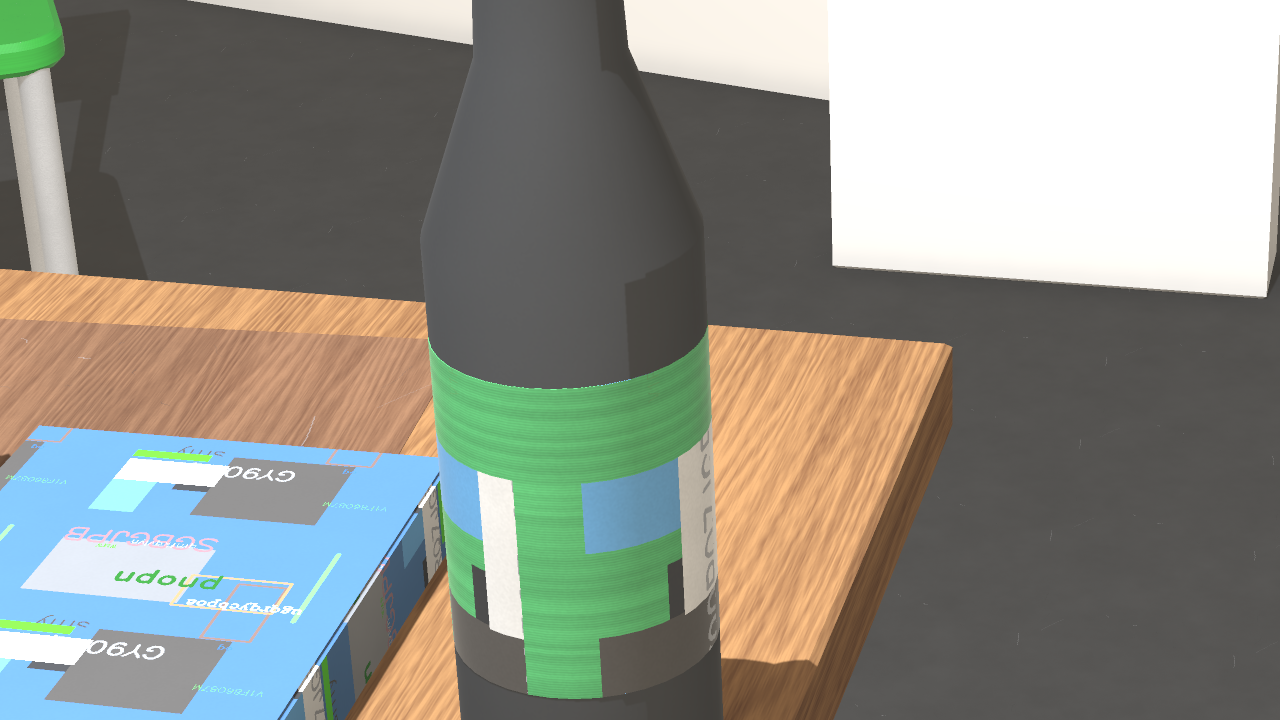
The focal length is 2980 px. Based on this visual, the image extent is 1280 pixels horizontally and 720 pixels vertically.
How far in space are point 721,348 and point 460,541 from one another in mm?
258

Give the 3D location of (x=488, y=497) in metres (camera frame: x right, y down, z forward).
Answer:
(-0.032, 0.029, 0.630)

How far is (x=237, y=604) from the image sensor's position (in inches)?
28.39

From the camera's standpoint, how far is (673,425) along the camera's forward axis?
627 millimetres

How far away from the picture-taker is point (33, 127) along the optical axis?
2528mm

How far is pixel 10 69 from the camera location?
2493 mm

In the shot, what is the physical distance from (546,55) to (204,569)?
0.201 metres

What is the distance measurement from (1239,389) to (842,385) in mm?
2028

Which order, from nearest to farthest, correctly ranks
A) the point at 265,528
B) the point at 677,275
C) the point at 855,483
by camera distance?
the point at 677,275 → the point at 265,528 → the point at 855,483

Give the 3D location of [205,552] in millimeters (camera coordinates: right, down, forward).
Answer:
(-109, 48, 745)

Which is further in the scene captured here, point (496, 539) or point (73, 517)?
point (73, 517)

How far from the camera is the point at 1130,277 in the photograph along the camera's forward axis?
303.1cm

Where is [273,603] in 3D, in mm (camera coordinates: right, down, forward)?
(-89, 59, 721)

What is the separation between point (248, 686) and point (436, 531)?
10.1cm

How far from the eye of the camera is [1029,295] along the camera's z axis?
3038 millimetres

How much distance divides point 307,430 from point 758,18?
2.748 meters

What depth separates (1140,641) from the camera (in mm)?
2431

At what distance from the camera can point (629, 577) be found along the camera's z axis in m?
0.635

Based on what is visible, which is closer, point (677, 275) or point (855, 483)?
point (677, 275)

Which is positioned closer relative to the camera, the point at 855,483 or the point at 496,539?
the point at 496,539

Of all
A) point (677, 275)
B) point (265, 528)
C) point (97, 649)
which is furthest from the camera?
point (265, 528)

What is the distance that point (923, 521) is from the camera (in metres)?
2.626
